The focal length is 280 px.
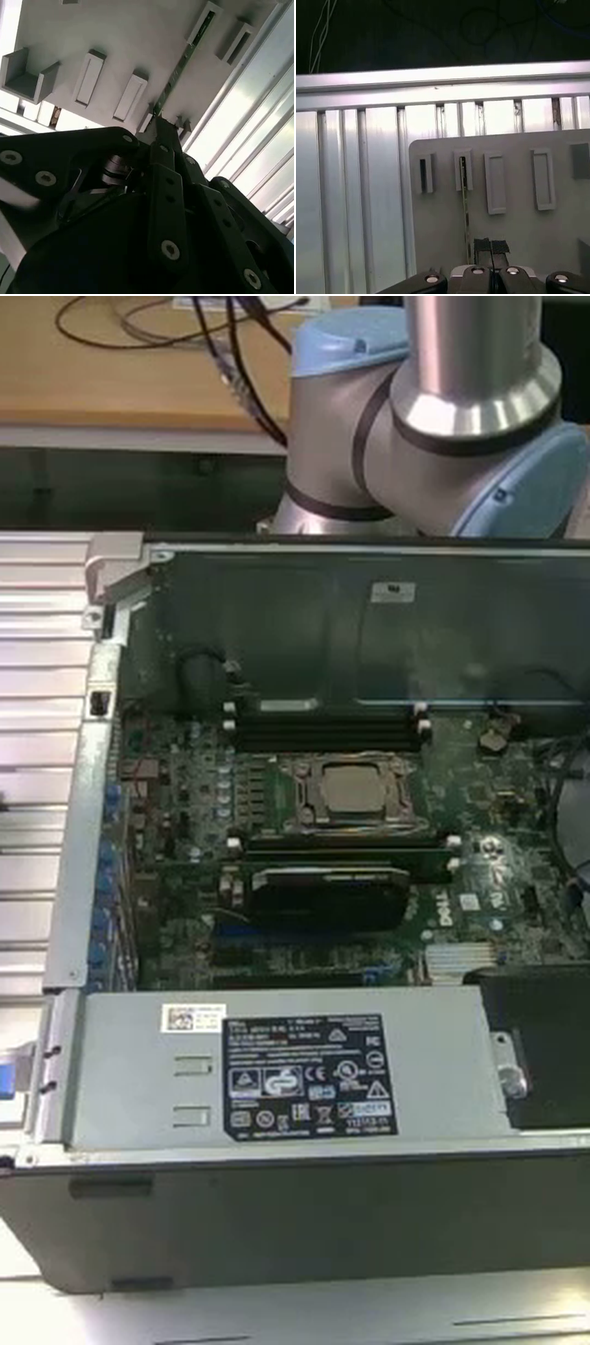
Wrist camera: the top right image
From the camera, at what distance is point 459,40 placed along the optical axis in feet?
3.681

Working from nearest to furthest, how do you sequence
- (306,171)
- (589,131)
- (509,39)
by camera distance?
(589,131) < (306,171) < (509,39)

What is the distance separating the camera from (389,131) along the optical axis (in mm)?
287

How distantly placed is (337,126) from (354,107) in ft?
0.085

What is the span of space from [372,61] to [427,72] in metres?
0.937

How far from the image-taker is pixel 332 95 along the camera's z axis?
0.292 metres

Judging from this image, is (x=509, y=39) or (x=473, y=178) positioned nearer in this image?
(x=473, y=178)

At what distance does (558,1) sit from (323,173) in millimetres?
1190

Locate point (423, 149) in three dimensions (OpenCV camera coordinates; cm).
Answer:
(-1.8, 0.3, 27.6)

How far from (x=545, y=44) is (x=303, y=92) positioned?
1.050 meters

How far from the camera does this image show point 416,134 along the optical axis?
0.934 feet

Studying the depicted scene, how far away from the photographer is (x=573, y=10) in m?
1.097

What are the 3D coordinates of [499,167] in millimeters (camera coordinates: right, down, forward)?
(54, 19, 261)

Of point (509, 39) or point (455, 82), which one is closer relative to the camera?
point (455, 82)

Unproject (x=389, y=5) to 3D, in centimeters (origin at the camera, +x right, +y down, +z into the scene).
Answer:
(-21.7, -57.8, 114.5)

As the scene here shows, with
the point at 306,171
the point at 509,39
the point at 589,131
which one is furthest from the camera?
the point at 509,39

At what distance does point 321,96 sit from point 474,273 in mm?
246

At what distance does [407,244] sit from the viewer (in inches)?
11.10

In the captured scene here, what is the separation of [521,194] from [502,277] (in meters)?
0.163

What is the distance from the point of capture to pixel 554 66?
0.907 ft

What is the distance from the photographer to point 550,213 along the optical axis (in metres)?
0.265

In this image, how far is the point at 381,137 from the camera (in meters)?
0.287
